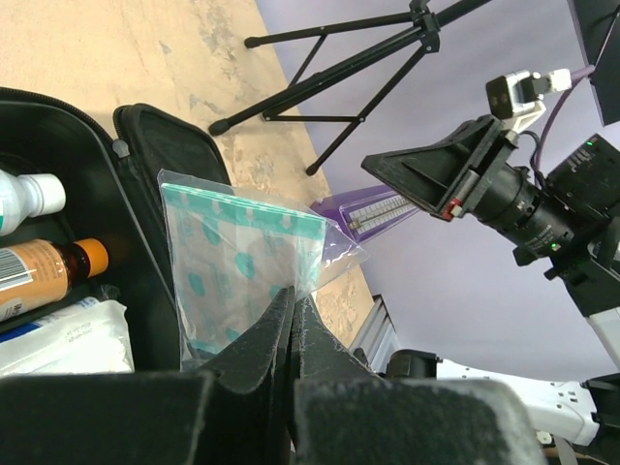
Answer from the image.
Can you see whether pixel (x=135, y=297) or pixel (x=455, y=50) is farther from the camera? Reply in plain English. It would be pixel (x=455, y=50).
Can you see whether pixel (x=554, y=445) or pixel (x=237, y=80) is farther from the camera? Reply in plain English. It would be pixel (x=554, y=445).
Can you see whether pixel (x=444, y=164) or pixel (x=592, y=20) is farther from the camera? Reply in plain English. It would be pixel (x=592, y=20).
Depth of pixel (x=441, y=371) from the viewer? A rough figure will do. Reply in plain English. Around 52cm.
